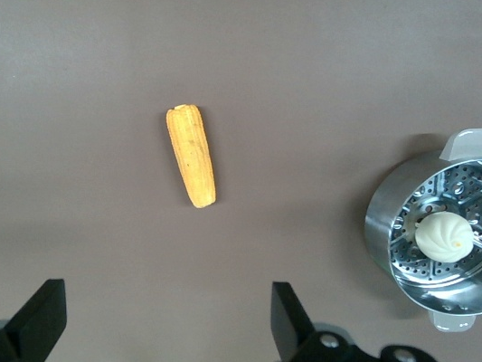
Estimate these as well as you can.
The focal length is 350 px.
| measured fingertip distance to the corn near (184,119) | 0.36 metres |
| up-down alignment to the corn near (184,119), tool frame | up: 0.08 metres |
